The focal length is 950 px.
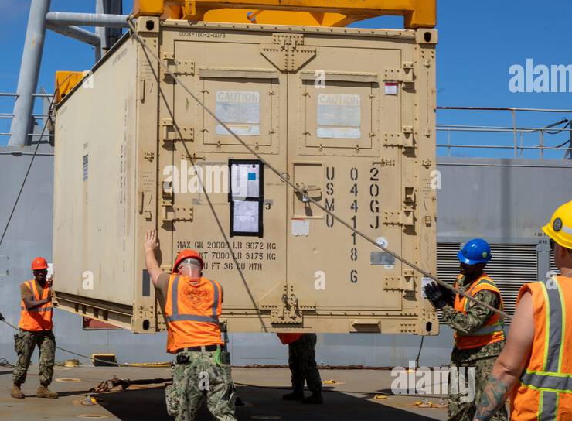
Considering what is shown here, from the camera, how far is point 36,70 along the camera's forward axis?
765 inches

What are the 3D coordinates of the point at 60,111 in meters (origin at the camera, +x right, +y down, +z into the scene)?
(-3.23, -1.42, 13.42)

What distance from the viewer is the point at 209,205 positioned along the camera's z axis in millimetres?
8675

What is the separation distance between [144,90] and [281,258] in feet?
6.54

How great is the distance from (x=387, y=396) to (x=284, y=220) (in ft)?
24.4

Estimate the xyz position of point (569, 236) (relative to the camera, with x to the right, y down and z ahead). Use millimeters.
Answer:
(1330, 122, 4603)

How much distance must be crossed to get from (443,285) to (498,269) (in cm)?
1209

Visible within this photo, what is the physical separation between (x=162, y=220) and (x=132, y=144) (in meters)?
0.76

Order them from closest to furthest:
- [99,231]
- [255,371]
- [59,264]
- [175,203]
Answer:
[175,203], [99,231], [59,264], [255,371]

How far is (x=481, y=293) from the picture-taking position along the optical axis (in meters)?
8.97

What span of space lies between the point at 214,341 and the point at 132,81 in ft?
8.31

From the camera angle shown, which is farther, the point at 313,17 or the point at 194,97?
the point at 313,17

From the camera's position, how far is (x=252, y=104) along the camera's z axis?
8762 mm

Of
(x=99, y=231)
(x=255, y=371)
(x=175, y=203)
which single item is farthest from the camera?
(x=255, y=371)

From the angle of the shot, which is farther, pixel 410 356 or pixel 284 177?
pixel 410 356

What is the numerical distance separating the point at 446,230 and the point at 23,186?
28.3 ft

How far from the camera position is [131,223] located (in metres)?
8.57

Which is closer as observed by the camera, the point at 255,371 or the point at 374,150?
the point at 374,150

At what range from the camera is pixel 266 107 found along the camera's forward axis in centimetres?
879

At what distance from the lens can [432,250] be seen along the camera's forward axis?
9.08 metres

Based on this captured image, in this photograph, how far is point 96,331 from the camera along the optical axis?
18.6 m

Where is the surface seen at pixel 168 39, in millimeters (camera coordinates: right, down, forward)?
(-1073, -1572, 8653)

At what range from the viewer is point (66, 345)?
61.2 feet
